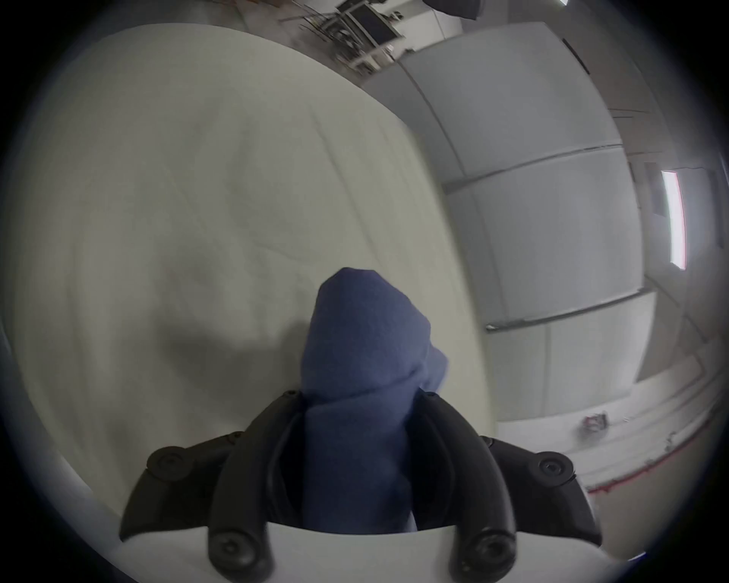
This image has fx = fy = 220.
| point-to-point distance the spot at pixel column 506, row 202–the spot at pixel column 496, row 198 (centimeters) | 7 |
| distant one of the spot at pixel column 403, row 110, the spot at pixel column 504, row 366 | spot at pixel column 504, row 366 |
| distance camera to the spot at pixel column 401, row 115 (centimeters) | 108 |
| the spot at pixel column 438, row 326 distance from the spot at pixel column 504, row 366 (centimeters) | 148 |
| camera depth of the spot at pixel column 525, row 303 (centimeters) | 119 |
